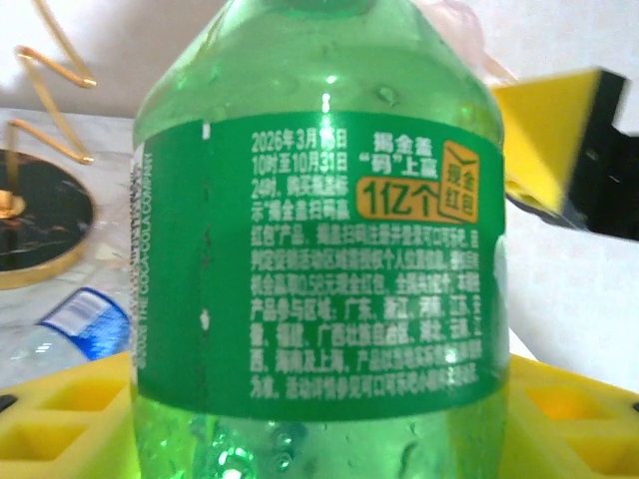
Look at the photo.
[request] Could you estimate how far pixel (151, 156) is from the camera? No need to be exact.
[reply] 6 centimeters
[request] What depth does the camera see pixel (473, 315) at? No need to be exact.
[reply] 6 centimeters
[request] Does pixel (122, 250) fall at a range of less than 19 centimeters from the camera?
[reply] no
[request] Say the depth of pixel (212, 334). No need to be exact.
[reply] 5 centimeters
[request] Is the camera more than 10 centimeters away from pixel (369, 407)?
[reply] no
